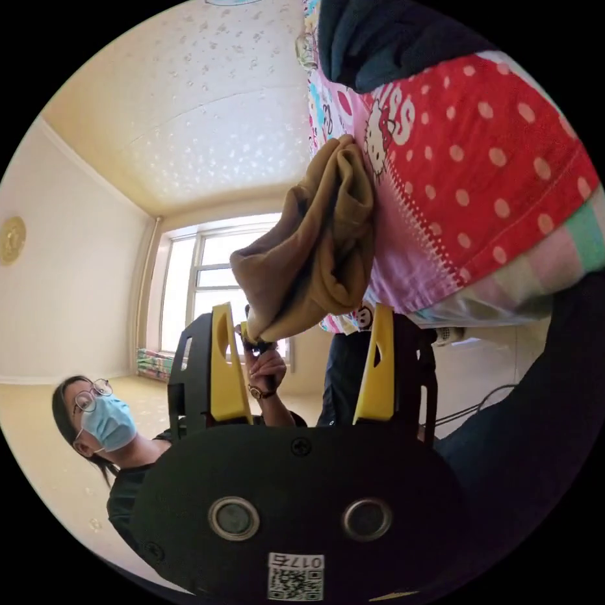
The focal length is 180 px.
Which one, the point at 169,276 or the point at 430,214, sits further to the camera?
the point at 169,276

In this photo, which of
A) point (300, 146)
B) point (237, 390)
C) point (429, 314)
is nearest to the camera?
point (237, 390)

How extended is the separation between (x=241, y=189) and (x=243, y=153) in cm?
48.8

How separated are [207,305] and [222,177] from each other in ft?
4.648

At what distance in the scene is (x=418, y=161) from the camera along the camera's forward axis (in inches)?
2.64

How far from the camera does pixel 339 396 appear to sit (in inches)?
16.71

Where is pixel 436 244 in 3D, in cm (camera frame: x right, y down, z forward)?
(7.3, -3.2, 8.1)

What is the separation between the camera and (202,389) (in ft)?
0.203

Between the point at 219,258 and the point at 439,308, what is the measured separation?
2293 millimetres

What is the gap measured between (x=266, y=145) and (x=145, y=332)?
2.457 meters

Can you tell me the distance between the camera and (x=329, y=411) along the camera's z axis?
42.6cm

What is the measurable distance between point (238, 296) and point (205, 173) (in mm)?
1367

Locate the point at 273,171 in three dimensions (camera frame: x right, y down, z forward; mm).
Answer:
(-276, -1286, 1515)

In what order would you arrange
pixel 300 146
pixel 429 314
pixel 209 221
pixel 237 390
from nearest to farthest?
pixel 237 390 → pixel 429 314 → pixel 300 146 → pixel 209 221

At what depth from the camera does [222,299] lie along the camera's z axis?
1.928 m

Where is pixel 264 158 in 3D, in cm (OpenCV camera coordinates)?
(-34.3, -131.7, 133.6)

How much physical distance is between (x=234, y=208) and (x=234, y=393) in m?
2.269

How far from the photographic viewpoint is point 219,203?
1.907 metres

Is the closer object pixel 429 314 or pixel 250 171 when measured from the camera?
pixel 429 314

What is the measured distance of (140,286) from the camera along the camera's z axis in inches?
71.00

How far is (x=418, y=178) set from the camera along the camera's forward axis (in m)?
0.073

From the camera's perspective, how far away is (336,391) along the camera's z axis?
437 millimetres

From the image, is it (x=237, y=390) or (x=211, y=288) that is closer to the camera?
(x=237, y=390)
